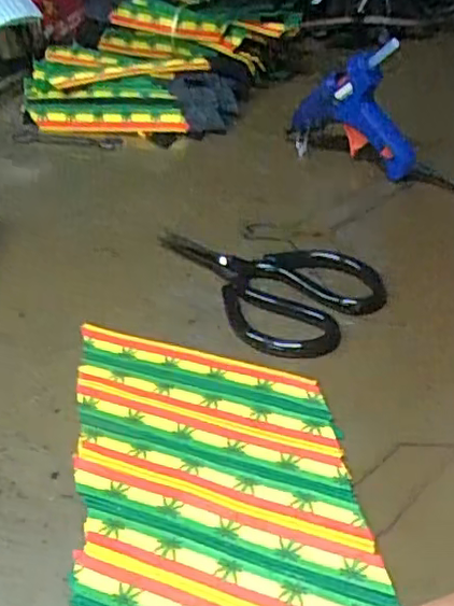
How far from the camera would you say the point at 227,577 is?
29.7cm

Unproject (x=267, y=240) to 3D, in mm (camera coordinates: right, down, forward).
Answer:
(33, -49, 554)

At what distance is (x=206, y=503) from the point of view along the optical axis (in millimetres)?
333

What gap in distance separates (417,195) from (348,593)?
0.40m

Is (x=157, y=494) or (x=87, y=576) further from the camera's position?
(x=157, y=494)

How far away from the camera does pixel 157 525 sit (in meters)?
0.32

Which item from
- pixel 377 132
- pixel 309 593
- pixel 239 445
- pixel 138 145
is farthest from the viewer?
pixel 138 145

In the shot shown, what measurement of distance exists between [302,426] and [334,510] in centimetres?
6.1

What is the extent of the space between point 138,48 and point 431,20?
404 millimetres

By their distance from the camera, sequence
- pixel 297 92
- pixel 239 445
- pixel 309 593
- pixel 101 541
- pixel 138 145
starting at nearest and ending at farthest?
pixel 309 593 → pixel 101 541 → pixel 239 445 → pixel 138 145 → pixel 297 92

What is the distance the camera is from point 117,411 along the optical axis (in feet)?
1.30

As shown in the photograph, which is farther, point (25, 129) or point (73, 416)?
point (25, 129)

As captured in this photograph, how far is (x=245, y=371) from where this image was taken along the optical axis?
1.358 feet

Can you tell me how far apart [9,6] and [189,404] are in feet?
2.18

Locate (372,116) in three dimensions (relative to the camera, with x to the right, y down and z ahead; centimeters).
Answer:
(13.0, -16.1, 61.4)

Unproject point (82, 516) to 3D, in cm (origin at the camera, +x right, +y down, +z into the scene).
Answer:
(-7.6, 11.2, 33.4)

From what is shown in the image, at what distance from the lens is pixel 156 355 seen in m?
0.44

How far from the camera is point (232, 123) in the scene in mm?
773

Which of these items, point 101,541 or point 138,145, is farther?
point 138,145

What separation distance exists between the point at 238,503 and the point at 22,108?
62.5 cm

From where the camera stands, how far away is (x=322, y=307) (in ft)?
1.51

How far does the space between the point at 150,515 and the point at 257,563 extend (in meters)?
0.06

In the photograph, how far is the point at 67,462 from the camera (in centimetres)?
36.7
